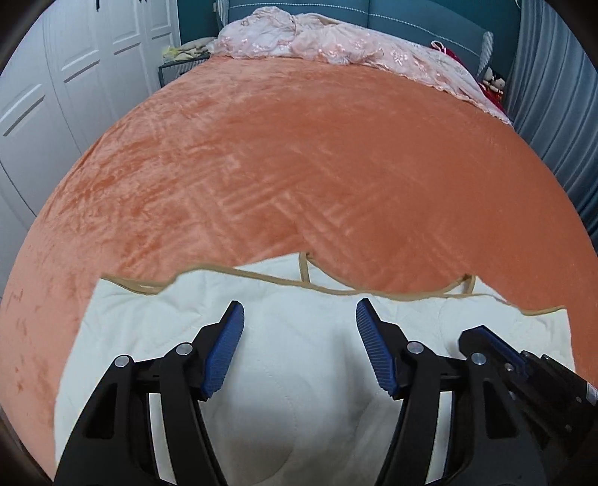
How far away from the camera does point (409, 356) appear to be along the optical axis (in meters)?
0.065

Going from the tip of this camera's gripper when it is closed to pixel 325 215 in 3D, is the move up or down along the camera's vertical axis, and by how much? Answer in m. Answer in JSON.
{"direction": "up", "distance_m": 0.068}

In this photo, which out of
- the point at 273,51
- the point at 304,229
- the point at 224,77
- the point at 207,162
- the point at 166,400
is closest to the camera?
the point at 166,400

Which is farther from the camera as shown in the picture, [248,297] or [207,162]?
[207,162]

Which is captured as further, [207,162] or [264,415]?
[207,162]

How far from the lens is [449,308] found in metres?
0.157

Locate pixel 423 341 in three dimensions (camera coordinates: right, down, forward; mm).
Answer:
(91, 72, 141)

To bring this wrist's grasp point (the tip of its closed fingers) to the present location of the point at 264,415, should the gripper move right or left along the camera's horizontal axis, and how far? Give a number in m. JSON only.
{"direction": "left", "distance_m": 0.020}

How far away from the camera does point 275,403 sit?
0.368 feet

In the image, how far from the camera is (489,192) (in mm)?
327

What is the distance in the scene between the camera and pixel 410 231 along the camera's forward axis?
25.5cm

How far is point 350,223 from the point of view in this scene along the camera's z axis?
25.7 centimetres

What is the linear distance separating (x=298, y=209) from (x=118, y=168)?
0.339 meters

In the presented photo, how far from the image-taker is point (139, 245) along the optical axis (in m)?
0.222

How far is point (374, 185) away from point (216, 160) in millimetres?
230

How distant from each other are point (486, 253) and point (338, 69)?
34.47 inches

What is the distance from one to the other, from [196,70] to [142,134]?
0.605m

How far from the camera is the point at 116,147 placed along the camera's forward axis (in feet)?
1.124

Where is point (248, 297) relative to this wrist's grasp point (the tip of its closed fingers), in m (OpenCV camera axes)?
(-0.035, 0.003, 0.026)

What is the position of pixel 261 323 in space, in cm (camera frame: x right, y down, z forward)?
(-2.5, 5.3, 14.7)

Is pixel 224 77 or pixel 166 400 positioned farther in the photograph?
pixel 224 77

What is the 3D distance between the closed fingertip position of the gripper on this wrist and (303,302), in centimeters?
3.0

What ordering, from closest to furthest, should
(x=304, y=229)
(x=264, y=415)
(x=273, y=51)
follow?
(x=264, y=415), (x=304, y=229), (x=273, y=51)

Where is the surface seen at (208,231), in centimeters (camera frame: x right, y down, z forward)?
(-9.9, -1.4, 24.1)

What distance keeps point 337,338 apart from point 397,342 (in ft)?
0.241

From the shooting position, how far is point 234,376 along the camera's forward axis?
0.400 feet

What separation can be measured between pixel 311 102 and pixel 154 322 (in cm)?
51.8
